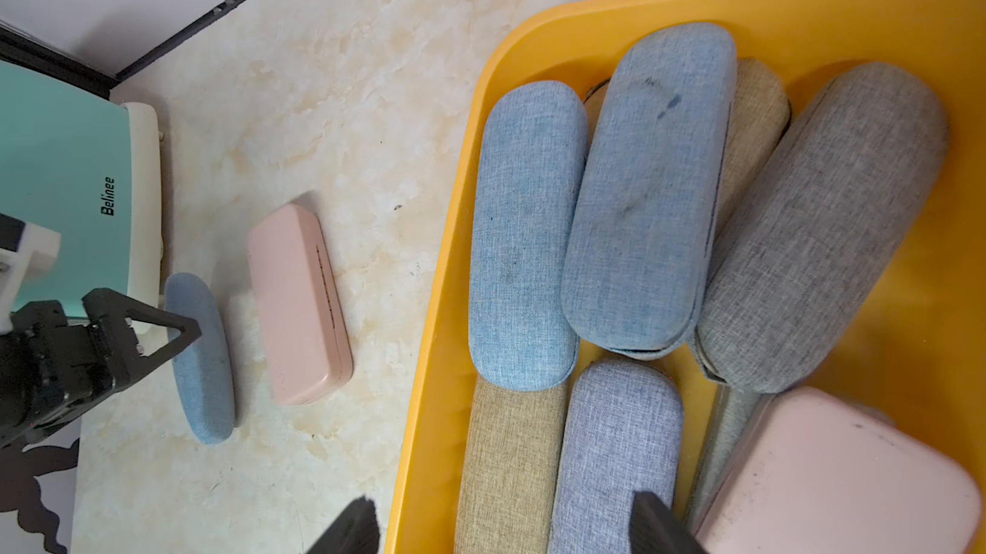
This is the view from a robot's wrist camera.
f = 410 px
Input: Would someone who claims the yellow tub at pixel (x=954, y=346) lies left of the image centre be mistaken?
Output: yes
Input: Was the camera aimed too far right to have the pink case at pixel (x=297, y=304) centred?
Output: yes
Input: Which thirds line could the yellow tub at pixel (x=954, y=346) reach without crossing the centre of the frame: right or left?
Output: right
